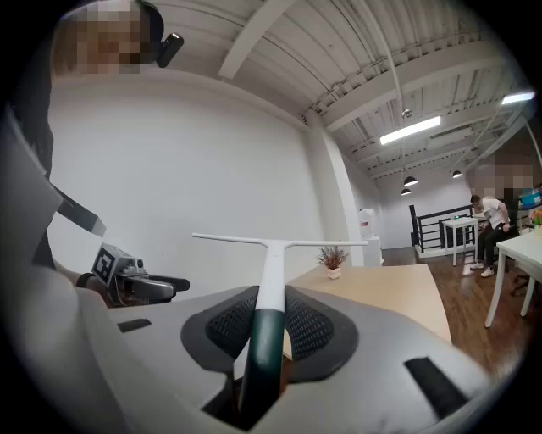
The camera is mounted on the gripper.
Operator: Give the depth of pixel <173, 244> relative to the camera. Report lengths in inches.
Robot: 22.9 in
Operator: Tell me the depth offset from pixel <212, 147> to pixel <264, 134>. Report lengths in inches.
Robot: 13.7 in
Operator: Estimate the distance between the camera and pixel <363, 124>. Report lengths in inches.
Robot: 74.1 in
Operator: Find the depth of pixel <269, 234>. Report lengths in inches.
Robot: 38.9 in
Operator: For pixel <207, 115> and pixel <357, 207>, which is farther from the camera?
Robot: pixel <357, 207>
